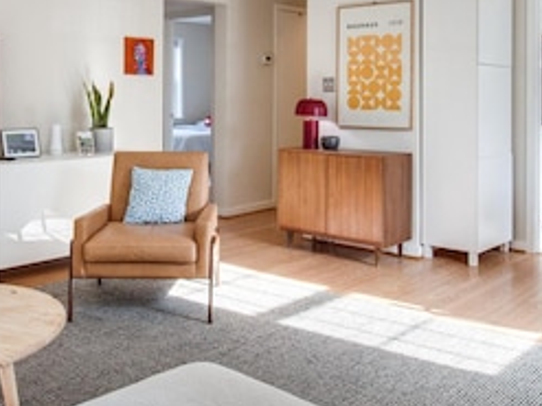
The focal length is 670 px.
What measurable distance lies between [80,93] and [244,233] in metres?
1.83

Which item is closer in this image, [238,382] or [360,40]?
[238,382]

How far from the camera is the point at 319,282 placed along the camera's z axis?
433 cm

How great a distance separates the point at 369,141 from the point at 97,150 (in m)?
2.08

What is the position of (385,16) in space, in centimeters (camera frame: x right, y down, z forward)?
(84, -140, 490)

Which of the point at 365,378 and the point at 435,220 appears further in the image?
the point at 435,220

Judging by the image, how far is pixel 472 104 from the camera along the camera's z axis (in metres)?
4.68

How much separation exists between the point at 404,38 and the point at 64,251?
2869mm

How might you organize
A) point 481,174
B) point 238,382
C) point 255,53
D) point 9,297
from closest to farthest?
point 238,382 → point 9,297 → point 481,174 → point 255,53

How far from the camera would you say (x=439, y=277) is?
451 cm

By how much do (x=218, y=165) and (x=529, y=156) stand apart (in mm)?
2770

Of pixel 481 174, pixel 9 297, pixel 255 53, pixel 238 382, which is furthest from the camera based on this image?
pixel 255 53

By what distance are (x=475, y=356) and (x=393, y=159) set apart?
1.88 metres

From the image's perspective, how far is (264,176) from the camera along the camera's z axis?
692 cm

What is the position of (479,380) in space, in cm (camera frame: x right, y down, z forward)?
(85, 71, 293)

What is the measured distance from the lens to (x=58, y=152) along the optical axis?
4653 millimetres

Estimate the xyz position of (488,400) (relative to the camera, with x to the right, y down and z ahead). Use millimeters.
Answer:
(823, 739, 2754)

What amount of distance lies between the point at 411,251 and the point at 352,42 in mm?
1632

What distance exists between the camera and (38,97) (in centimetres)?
470

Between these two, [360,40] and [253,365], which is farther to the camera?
[360,40]

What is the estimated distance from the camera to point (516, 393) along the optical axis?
282 centimetres

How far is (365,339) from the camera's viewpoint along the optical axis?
3.36 meters

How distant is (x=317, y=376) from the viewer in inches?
115
